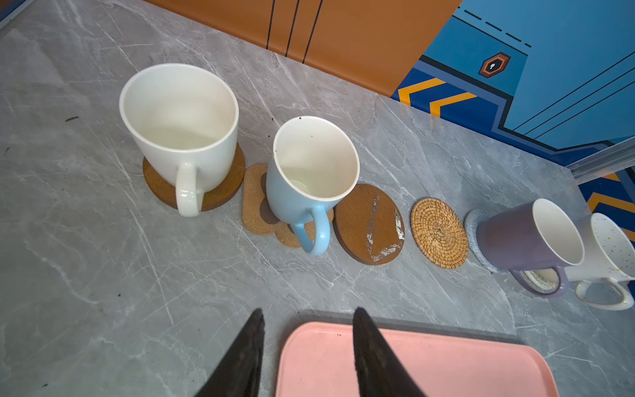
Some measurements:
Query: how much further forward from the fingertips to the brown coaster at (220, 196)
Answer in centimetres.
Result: Along the gripper's pointing direction, the brown coaster at (220, 196) lies ahead of the fingertips by 17.2 cm.
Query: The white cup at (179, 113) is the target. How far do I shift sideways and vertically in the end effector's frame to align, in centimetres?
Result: The alignment correction needed for the white cup at (179, 113) in gripper coordinates is 12.4 cm left and 5.6 cm up.
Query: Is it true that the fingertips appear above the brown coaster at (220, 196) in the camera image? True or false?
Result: False.
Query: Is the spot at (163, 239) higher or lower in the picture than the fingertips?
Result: In the picture, the spot at (163, 239) appears higher than the fingertips.
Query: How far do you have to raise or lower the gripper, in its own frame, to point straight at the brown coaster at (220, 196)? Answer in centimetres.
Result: The gripper's vertical error to the brown coaster at (220, 196), expressed in its own frame, is 3.1 cm down.
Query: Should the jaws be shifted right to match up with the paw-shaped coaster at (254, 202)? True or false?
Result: false
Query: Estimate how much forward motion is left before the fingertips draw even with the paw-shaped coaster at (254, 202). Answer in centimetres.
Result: The approach-axis offset between the TCP and the paw-shaped coaster at (254, 202) is 18.0 cm.
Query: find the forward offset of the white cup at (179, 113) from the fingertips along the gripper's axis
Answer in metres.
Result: In the pointing direction, the distance still to close between the jaws and the white cup at (179, 113) is 0.167 m.
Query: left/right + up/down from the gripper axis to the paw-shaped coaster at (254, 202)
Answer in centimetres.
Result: Aligning the claw with the paw-shaped coaster at (254, 202) in the gripper's frame takes 6.5 cm left and 4.4 cm down.
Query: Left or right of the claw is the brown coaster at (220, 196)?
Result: Relative to the gripper, the brown coaster at (220, 196) is on the left.
